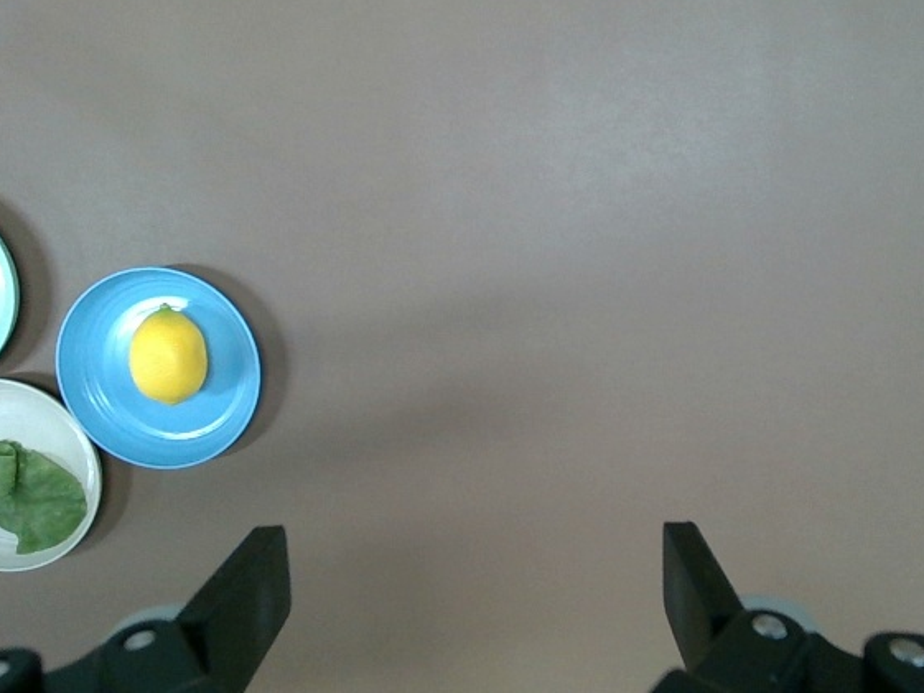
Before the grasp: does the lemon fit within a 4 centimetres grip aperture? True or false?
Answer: false
